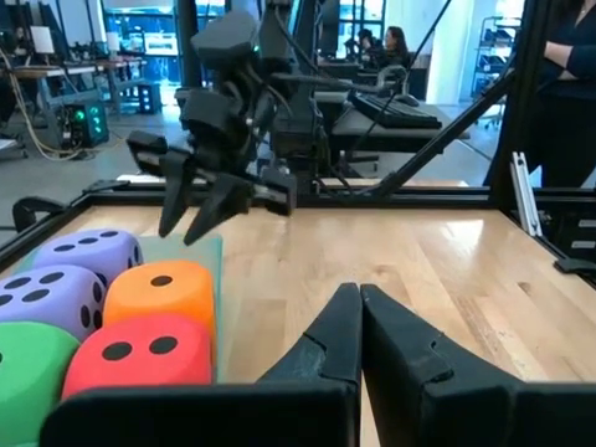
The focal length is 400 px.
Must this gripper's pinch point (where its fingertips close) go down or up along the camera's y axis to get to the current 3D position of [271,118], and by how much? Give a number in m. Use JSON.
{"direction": "up", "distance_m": 0.142}

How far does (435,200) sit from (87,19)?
5.098m

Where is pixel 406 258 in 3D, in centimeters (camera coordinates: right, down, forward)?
(14.5, 4.7, 52.9)

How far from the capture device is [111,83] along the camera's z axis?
5.006 m

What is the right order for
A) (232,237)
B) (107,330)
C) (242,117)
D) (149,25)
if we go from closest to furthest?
1. (107,330)
2. (242,117)
3. (232,237)
4. (149,25)

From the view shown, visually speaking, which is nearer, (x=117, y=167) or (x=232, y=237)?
(x=232, y=237)

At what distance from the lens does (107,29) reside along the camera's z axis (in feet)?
15.605

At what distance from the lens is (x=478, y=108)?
0.637 metres

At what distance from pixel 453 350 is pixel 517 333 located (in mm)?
381

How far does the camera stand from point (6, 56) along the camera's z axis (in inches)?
149.34

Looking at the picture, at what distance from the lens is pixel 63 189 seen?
3273 millimetres

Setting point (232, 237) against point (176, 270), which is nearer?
point (176, 270)

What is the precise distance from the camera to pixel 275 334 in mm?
387

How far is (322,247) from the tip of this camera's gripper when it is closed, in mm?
452

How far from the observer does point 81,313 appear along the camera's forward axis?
0.297 m

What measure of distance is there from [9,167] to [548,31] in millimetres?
4452

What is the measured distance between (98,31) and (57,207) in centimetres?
499.8

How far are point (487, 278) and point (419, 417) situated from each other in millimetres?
475

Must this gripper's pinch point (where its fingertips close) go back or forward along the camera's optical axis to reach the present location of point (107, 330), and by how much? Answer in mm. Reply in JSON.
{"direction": "forward", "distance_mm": 154}

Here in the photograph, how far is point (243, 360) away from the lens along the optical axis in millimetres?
354

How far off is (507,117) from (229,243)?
494 mm

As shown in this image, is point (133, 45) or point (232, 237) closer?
point (232, 237)

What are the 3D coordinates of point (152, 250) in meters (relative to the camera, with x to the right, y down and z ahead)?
(-0.166, 0.031, 0.467)

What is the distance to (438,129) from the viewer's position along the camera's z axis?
1034 mm

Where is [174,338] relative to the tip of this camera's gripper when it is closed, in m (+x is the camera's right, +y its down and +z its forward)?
(-0.094, 0.053, 0.149)

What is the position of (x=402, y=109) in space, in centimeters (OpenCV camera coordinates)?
(29.1, -31.4, 109.8)

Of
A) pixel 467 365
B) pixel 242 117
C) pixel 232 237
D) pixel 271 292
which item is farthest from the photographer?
pixel 232 237
